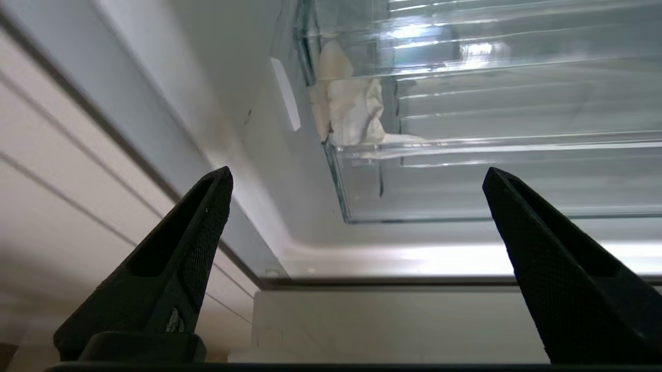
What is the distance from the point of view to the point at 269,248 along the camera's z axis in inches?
12.91

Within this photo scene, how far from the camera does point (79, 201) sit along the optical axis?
0.27 metres

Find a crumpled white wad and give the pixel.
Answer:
(352, 111)

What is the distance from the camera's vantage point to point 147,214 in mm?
271
